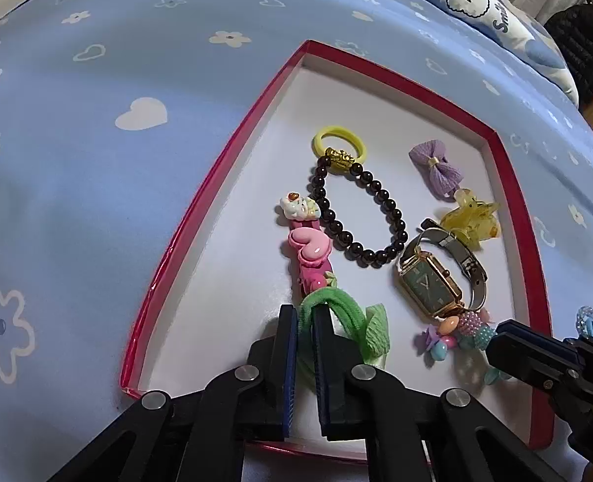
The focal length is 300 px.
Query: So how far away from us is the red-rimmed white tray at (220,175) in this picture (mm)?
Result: 145 mm
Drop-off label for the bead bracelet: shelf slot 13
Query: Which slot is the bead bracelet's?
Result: Shelf slot 13
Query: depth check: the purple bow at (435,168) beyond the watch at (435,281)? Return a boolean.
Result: True
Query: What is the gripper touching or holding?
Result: Its fingers are at the green fabric band, which seems to be between them.
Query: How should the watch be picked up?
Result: Grip it gently by the band so the glass face isn't scratched.
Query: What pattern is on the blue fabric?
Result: It has pale hearts and flowers on it.
